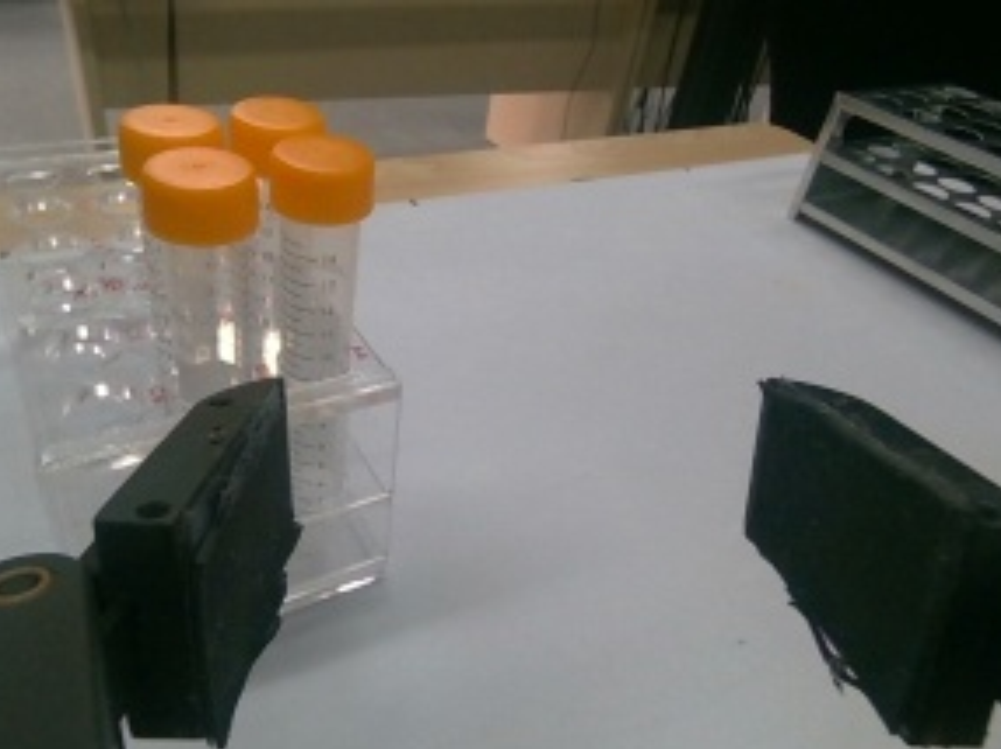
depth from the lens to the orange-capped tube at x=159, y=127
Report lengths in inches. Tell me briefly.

Approximately 6.0 in.

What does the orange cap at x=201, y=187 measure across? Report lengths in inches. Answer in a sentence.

That'd be about 0.8 in.

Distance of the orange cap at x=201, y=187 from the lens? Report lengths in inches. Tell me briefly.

About 5.3 in from the camera.

